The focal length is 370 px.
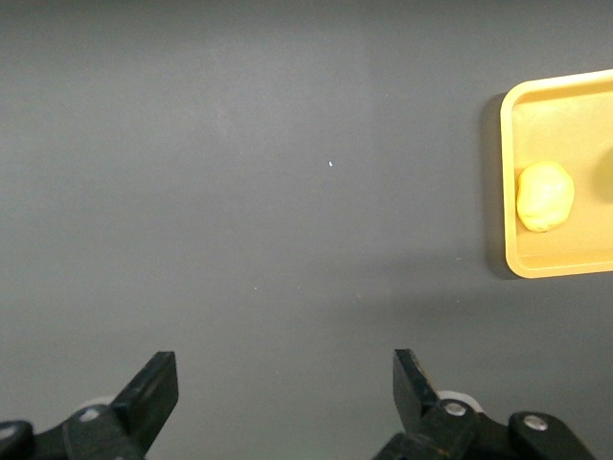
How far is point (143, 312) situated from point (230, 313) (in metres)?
0.143

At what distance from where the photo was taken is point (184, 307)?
1.918 feet

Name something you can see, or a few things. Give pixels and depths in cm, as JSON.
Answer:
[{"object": "potato", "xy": [545, 195], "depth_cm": 46.7}]

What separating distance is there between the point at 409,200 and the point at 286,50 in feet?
0.890

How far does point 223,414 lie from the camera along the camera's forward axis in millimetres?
612

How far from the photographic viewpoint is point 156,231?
0.567m

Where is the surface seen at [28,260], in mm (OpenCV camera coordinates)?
(-451, 42, 590)

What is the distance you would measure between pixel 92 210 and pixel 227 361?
1.039 feet

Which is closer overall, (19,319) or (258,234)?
(258,234)

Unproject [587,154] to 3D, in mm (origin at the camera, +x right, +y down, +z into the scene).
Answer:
(381, -109, 503)

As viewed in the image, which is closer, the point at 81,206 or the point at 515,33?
the point at 515,33

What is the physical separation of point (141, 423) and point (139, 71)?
0.539 metres

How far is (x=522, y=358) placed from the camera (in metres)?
0.560

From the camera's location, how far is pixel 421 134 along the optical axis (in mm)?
517

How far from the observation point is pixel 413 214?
0.536m

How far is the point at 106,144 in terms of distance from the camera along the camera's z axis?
0.549 meters

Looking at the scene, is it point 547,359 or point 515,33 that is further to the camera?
point 547,359

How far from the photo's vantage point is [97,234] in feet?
1.884
